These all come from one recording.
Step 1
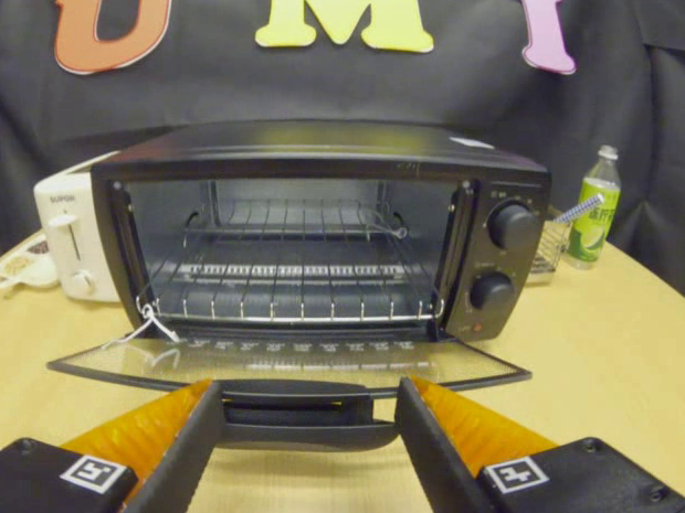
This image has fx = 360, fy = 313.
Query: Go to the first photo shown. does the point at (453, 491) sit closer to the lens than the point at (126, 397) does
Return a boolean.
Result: true
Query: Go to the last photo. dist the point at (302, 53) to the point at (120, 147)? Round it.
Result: ~0.40 m
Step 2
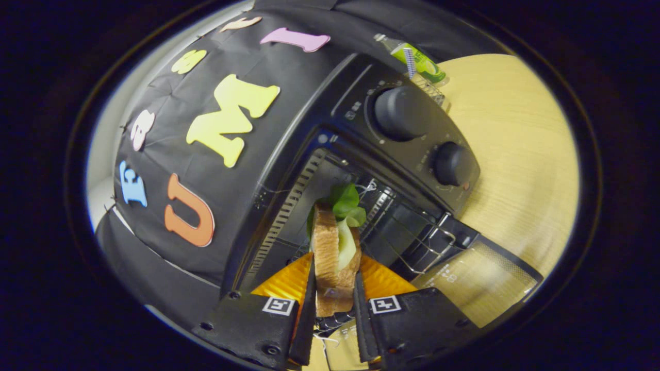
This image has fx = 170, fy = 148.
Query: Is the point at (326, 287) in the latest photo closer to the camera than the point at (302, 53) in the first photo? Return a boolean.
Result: true
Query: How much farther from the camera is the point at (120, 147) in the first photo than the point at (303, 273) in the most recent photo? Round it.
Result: 0.45 m
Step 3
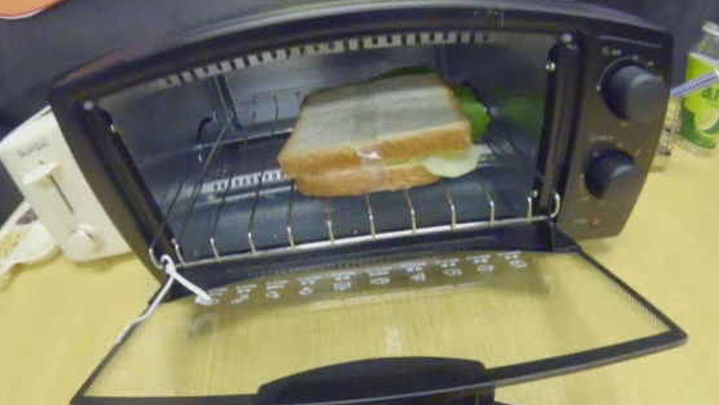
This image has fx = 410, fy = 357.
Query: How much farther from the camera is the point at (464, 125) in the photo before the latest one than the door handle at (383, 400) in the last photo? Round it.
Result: 0.08 m
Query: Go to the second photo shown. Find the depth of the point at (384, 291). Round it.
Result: ~0.07 m
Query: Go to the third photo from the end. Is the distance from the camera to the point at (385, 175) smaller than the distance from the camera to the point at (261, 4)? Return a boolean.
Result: true
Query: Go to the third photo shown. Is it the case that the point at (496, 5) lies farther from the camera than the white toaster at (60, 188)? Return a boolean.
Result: false
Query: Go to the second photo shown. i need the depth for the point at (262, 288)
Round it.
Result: ~0.07 m
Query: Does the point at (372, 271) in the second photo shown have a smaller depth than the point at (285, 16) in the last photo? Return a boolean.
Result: true
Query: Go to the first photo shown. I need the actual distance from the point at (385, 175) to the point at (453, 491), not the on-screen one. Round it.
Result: ~0.19 m
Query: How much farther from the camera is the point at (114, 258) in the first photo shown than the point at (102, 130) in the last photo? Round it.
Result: 0.04 m
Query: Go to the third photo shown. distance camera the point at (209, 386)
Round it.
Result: ~0.21 m
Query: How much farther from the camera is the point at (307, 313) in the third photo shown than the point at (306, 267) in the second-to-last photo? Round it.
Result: 0.15 m
